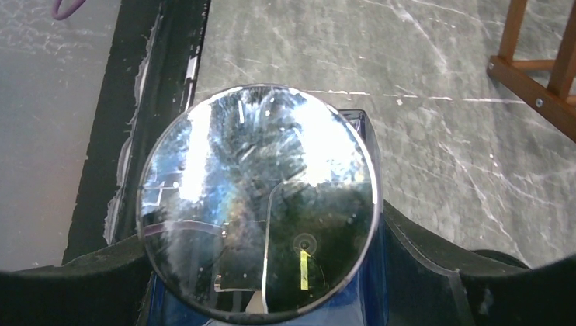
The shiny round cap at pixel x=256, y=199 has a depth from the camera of 7.7 cm.
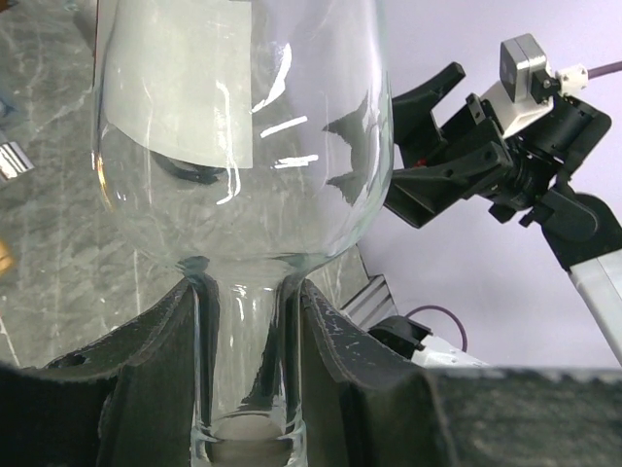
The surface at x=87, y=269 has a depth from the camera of 36.4 cm.
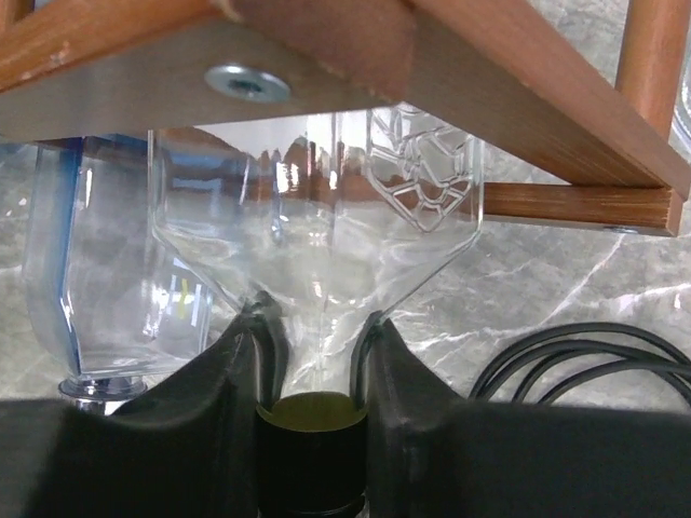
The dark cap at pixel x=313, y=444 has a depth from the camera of 10.3 cm.
